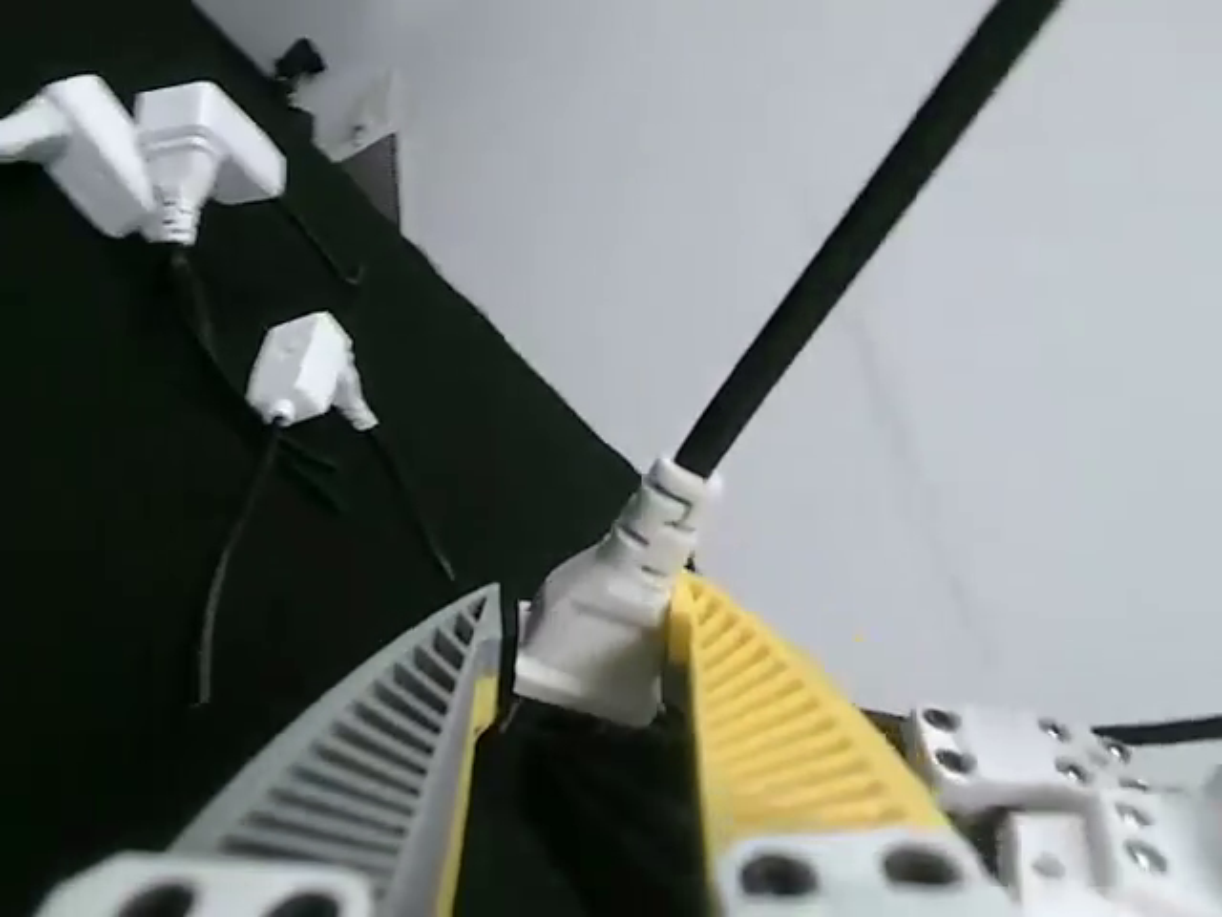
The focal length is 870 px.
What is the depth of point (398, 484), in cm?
42.8
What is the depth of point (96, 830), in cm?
23.6
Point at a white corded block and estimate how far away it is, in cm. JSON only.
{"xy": [592, 654], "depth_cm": 12.6}
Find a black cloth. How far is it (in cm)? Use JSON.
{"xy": [128, 457], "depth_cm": 29.0}
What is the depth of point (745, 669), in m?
0.10
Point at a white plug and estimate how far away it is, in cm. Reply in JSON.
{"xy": [73, 128], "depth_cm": 29.3}
